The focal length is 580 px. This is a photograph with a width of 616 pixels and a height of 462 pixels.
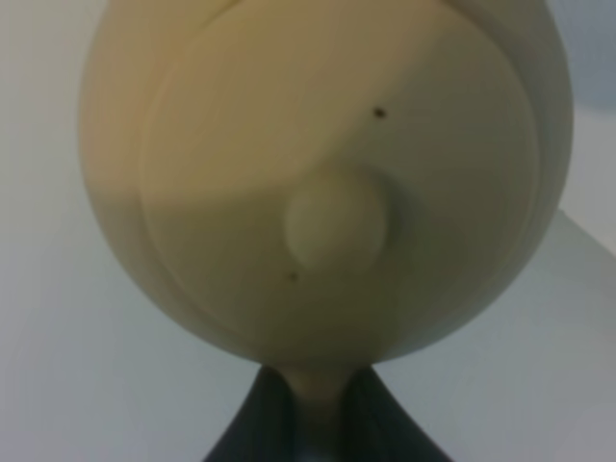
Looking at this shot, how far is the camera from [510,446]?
273 mm

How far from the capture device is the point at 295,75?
0.285ft

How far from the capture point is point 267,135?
0.090 meters

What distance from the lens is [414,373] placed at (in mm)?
255

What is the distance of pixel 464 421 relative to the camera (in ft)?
0.874

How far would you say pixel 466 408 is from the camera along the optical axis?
26.5 cm

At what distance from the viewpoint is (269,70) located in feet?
0.286

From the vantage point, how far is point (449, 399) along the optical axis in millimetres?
262

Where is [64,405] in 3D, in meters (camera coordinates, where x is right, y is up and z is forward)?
(-0.099, -0.072, 0.242)

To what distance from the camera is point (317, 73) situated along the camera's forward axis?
0.086 m
